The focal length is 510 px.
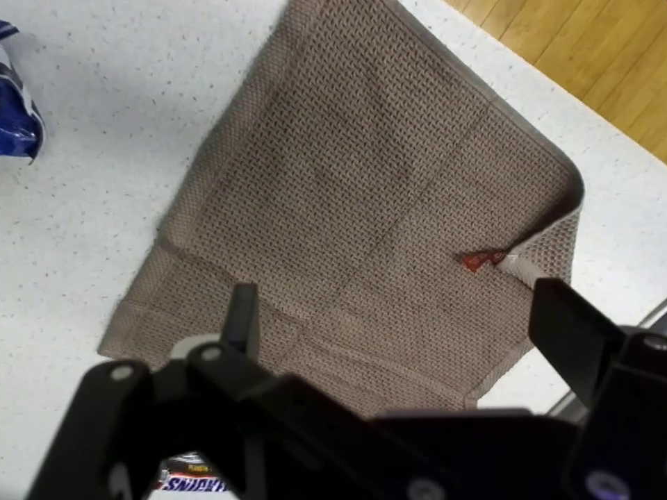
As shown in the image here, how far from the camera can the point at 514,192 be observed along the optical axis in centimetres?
40.3

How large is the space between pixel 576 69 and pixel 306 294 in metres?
1.180

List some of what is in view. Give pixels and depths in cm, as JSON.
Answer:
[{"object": "towel", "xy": [351, 167], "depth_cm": 36.7}, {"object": "tag", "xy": [481, 260], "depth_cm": 41.8}]

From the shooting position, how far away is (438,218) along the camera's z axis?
1.320ft

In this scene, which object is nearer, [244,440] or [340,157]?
[244,440]

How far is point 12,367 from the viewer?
397 mm

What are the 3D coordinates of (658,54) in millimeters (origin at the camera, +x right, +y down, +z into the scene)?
(803, -486, 1311)

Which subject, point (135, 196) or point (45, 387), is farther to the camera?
point (45, 387)

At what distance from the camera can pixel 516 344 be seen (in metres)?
0.490

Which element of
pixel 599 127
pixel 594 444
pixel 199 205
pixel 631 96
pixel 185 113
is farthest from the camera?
pixel 631 96

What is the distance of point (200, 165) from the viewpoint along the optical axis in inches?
13.31

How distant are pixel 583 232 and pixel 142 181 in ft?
1.166

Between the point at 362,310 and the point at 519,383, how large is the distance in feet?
0.658

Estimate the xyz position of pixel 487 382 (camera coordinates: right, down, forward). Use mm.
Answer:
(150, 130, 509)

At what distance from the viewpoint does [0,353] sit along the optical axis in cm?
38.8

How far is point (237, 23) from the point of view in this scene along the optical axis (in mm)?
306

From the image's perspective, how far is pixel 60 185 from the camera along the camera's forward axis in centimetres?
33.3

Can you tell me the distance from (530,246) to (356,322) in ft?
0.511
